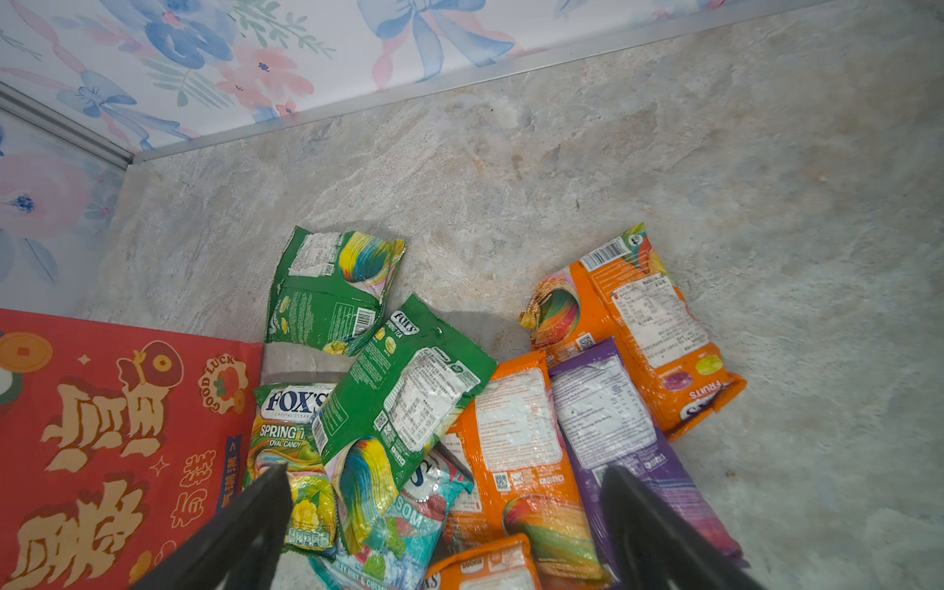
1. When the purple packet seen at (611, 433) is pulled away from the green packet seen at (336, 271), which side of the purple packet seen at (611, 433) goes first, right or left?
right
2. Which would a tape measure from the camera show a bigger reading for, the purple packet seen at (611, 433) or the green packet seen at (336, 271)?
the green packet
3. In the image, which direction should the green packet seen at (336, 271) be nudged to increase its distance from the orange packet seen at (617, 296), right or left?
left
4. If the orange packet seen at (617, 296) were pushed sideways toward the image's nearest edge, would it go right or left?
right
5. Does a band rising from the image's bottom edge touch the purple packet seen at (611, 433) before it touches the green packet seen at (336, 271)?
yes
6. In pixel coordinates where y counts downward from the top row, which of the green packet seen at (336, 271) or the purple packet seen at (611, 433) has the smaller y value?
the green packet
